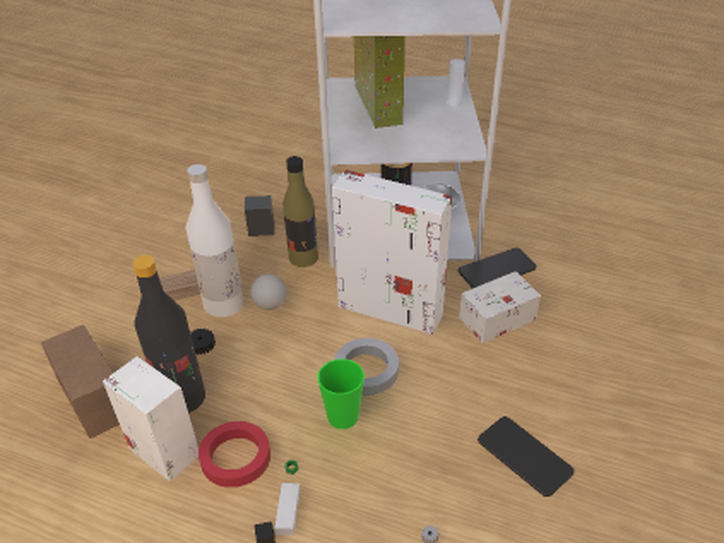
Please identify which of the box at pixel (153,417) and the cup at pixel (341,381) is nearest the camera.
the box
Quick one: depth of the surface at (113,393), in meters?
about 1.10 m
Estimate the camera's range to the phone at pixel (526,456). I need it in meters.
about 1.18 m
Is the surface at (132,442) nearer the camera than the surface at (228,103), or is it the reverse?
the surface at (132,442)
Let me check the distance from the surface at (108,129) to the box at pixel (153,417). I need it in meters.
about 1.07 m
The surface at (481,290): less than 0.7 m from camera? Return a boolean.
false
